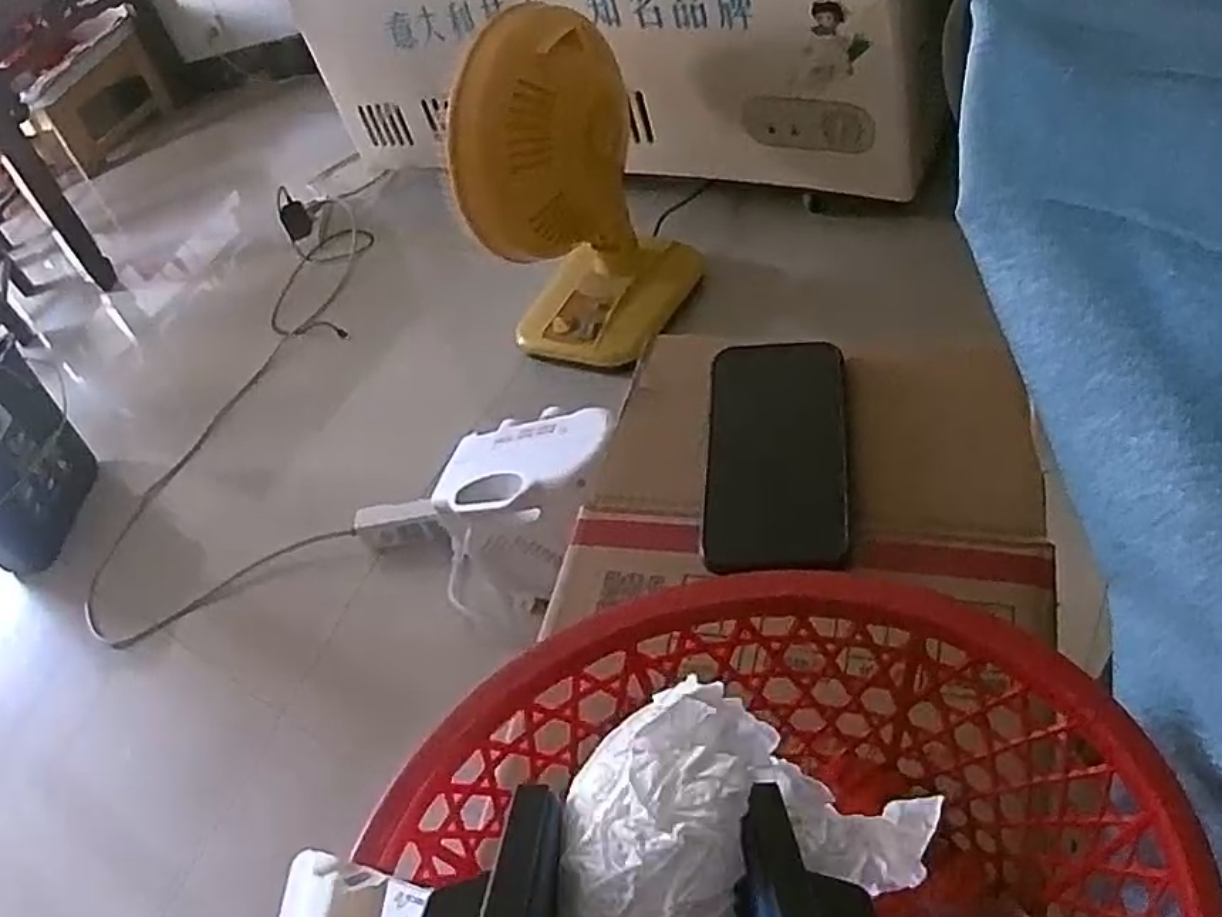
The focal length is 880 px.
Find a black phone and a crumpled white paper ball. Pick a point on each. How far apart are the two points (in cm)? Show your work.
Black phone: pixel (776, 458), depth ≈ 42.9 cm
Crumpled white paper ball: pixel (660, 877), depth ≈ 10.1 cm
Offset across the image ≈ 11.9 cm
Depth offset = 42.9 − 10.1 = 32.8 cm
Straight-line distance = √(offset across the image² + depth offset²) = √(11.9² + 32.8²) = 34.9 cm
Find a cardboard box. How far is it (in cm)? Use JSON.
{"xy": [937, 494], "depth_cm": 41.4}
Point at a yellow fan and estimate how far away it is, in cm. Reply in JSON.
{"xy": [546, 167], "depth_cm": 95.6}
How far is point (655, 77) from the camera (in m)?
1.102
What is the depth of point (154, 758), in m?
0.977
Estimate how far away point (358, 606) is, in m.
1.020
